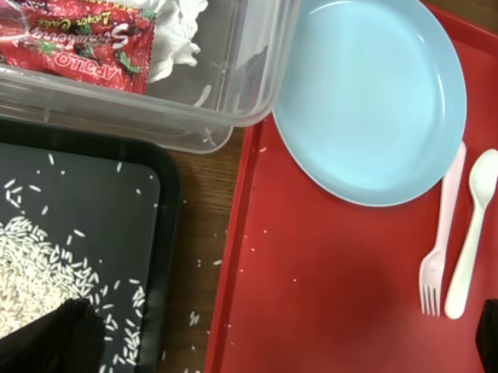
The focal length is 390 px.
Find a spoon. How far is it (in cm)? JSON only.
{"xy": [485, 173], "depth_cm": 36.2}
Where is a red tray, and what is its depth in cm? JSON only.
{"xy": [323, 332], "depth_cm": 30.6}
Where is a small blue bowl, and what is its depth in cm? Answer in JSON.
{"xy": [371, 111], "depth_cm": 32.9}
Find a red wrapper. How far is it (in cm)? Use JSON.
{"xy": [76, 36], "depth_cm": 22.0}
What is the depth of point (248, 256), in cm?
28.7
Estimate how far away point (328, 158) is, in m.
0.312
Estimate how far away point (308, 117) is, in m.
0.308
